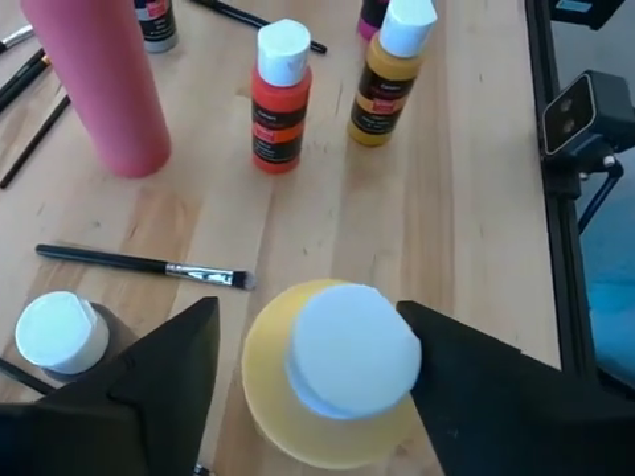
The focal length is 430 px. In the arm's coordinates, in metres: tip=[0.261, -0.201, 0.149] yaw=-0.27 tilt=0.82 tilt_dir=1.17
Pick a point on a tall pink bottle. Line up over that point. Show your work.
Tall pink bottle: at (101, 79)
Spot straight below the gripper: (309, 316)
Offset right in the image ≈ -0.087 m
Offset up in the image ≈ 0.138 m
Image right, in the arm's axes = (cos(yaw), sin(yaw)) = (cos(-0.27), sin(-0.27)) = (0.964, -0.267)
Image up, in the arm's axes = (-sin(yaw), cos(yaw)) = (0.267, 0.964)
Move = offset right · image right + offset up · image up = -0.087 · (0.964, -0.267) + 0.138 · (0.267, 0.964) = (-0.047, 0.156) m
Goal = tip + move = (0.261, -0.201) + (-0.047, 0.156) = (0.214, -0.045) m
Length of the move = √((-0.047)² + 0.156²) = 0.163 m
Lined up to begin with (within 0.02 m)? 0.163 ≥ 0.02, so no
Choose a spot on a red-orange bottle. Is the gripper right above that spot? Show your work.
Red-orange bottle: at (279, 95)
Spot straight below the gripper: (309, 316)
Offset right in the image ≈ 0.004 m
Offset up in the image ≈ 0.141 m
Image right, in the arm's axes = (cos(yaw), sin(yaw)) = (cos(-0.27), sin(-0.27)) = (0.964, -0.267)
Image up, in the arm's axes = (-sin(yaw), cos(yaw)) = (0.267, 0.964)
Move = offset right · image right + offset up · image up = 0.004 · (0.964, -0.267) + 0.141 · (0.267, 0.964) = (0.042, 0.135) m
Goal = tip + move = (0.261, -0.201) + (0.042, 0.135) = (0.303, -0.066) m
Length of the move = √(0.042² + 0.135²) = 0.141 m
Lined up (within 0.02 m)? 0.141 ≥ 0.02, so no
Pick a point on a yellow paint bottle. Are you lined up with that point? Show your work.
Yellow paint bottle: at (331, 374)
Spot straight below the gripper: (309, 316)
Offset right in the image ≈ 0.001 m
Offset up in the image ≈ -0.017 m
Image right, in the arm's axes = (cos(yaw), sin(yaw)) = (cos(-0.27), sin(-0.27)) = (0.964, -0.267)
Image up, in the arm's axes = (-sin(yaw), cos(yaw)) = (0.267, 0.964)
Move = offset right · image right + offset up · image up = 0.001 · (0.964, -0.267) + (-0.017) · (0.267, 0.964) = (-0.004, -0.017) m
Goal = tip + move = (0.261, -0.201) + (-0.004, -0.017) = (0.257, -0.218) m
Length of the move = √((-0.004)² + (-0.017)²) = 0.017 m
Lined up (within 0.02 m)? 0.017 < 0.02, so yes
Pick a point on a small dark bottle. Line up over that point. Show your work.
Small dark bottle: at (61, 335)
Spot straight below the gripper: (309, 316)
Offset right in the image ≈ -0.076 m
Offset up in the image ≈ 0.006 m, after correcting for the viewing angle (in raw pixels, the point is below the landing spot)
Image right, in the arm's axes = (cos(yaw), sin(yaw)) = (cos(-0.27), sin(-0.27)) = (0.964, -0.267)
Image up, in the arm's axes = (-sin(yaw), cos(yaw)) = (0.267, 0.964)
Move = offset right · image right + offset up · image up = -0.076 · (0.964, -0.267) + 0.006 · (0.267, 0.964) = (-0.072, 0.026) m
Goal = tip + move = (0.261, -0.201) + (-0.072, 0.026) = (0.189, -0.175) m
Length of the move = √((-0.072)² + 0.026²) = 0.077 m
Lined up to begin with (within 0.02 m)? 0.077 ≥ 0.02, so no
